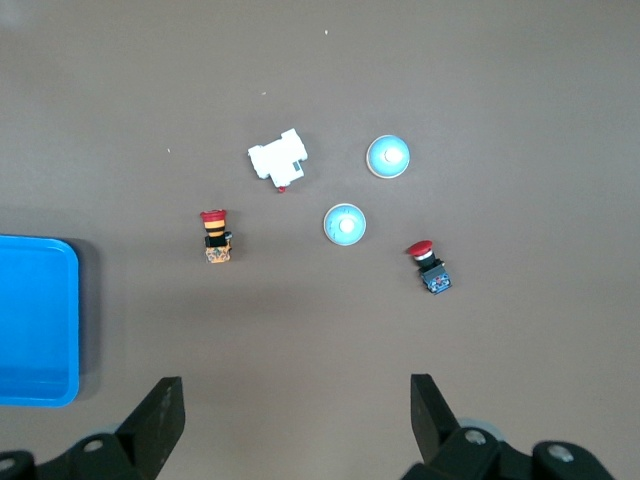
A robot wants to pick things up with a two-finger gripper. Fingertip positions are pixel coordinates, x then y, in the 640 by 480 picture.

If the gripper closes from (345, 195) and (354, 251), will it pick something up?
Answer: Yes

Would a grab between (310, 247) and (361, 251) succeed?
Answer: No

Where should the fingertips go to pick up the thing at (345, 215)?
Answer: [[325, 244], [362, 204]]

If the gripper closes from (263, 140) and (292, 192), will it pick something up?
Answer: Yes

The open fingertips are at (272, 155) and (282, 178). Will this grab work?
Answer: No

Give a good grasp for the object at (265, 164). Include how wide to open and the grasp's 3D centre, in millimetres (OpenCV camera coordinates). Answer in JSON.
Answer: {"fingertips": [[263, 184], [306, 141]], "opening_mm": 90, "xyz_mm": [-56, -117, 579]}

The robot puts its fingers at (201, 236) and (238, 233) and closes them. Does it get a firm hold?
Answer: Yes

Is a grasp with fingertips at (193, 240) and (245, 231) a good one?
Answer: Yes

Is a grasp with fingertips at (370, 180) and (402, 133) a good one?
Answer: Yes

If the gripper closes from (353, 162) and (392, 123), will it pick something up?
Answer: No

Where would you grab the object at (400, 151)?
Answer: [[374, 133], [400, 180]]

